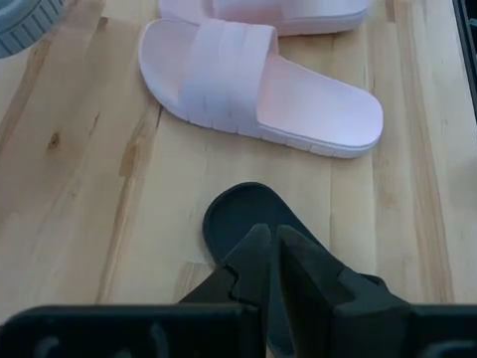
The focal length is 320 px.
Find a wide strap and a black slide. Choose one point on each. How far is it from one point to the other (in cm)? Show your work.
Wide strap: at (234, 45), depth: about 28.6 cm
Black slide: at (248, 205), depth: about 27.0 cm
Difference across the image: about 14.2 cm
Depth difference = 28.6 - 27.0 = 1.6 cm
Total distance = sqrt(difference across the image^2 + depth difference^2) = sqrt(14.2^2 + 1.6^2) = 14.3 cm
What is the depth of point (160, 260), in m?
0.26
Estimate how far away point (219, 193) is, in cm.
29.5
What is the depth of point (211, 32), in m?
0.29
